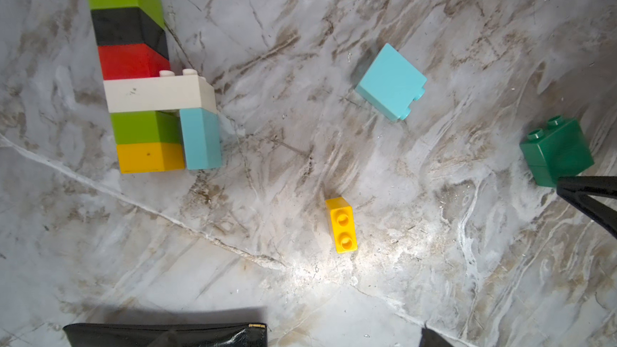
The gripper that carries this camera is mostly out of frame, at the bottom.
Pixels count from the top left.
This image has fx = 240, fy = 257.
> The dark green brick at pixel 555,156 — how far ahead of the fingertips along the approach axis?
0.119m along the approach axis.
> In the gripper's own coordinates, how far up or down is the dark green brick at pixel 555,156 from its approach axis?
0.038m up.
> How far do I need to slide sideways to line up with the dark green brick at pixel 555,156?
0.198m to the right or so.
